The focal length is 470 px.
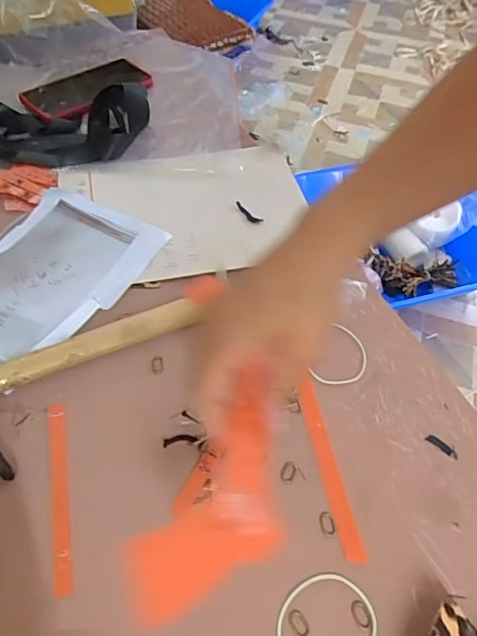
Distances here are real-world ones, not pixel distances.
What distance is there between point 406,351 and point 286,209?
19.0 centimetres

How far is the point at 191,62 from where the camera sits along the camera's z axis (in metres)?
0.685

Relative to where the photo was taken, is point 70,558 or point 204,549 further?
point 70,558

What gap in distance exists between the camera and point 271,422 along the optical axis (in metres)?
0.268

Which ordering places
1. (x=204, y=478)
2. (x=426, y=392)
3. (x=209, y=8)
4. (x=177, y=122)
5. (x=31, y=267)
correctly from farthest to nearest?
(x=209, y=8), (x=177, y=122), (x=31, y=267), (x=426, y=392), (x=204, y=478)

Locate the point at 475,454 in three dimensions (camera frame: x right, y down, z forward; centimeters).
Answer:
(18.2, 10.5, 36.1)

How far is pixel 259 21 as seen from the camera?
2.219 meters

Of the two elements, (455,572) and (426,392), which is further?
(426,392)

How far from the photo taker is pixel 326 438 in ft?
1.189

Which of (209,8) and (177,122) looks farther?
(209,8)

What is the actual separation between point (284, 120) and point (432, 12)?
1.197 m

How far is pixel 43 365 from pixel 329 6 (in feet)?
8.733

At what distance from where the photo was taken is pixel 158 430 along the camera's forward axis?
362mm

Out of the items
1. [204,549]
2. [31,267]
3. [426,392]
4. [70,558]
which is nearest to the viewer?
[204,549]

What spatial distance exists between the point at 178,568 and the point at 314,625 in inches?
5.04

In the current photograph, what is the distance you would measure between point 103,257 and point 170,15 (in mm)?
983

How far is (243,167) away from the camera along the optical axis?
551 millimetres

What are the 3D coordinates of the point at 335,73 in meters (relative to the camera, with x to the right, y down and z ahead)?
(0.407, -1.031, 1.980)

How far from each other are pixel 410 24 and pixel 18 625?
109.25 inches

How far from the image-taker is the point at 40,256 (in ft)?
1.468

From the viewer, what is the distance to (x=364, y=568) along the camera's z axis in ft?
1.025

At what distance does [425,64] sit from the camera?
2064 mm

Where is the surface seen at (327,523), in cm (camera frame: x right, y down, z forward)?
(6.3, 14.5, 32.9)
